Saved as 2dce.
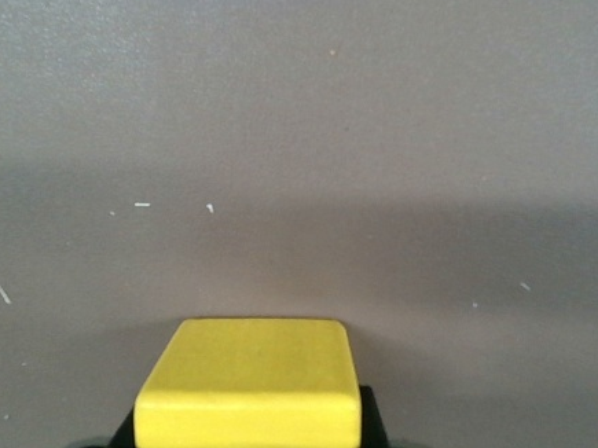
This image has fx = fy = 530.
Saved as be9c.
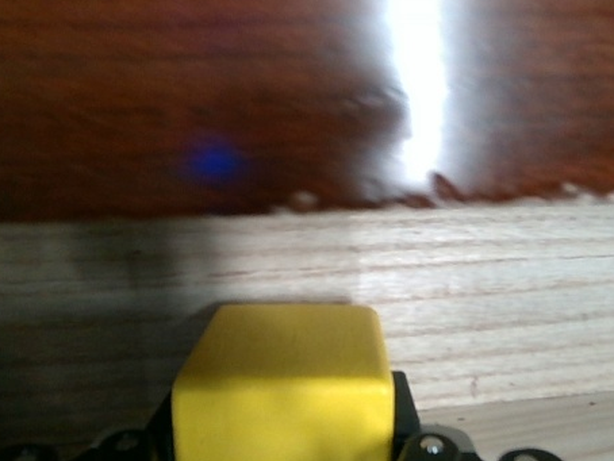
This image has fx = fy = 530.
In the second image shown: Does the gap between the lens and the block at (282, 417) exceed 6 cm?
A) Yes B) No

A) Yes

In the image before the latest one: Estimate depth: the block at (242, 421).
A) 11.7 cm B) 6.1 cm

A) 11.7 cm

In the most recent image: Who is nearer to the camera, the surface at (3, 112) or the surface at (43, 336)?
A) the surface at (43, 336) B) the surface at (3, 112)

B) the surface at (3, 112)

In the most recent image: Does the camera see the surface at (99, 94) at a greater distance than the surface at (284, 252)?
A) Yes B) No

B) No

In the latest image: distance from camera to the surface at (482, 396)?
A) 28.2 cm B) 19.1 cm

B) 19.1 cm

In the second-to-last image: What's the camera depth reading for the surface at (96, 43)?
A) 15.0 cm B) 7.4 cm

A) 15.0 cm

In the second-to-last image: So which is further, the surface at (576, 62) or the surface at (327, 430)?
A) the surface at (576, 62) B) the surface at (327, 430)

A) the surface at (576, 62)

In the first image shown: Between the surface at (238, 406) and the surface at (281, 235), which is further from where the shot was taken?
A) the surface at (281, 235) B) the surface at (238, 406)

A) the surface at (281, 235)

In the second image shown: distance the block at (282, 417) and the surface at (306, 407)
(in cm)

0.6 cm.

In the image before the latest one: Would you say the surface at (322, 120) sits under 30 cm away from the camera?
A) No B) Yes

B) Yes

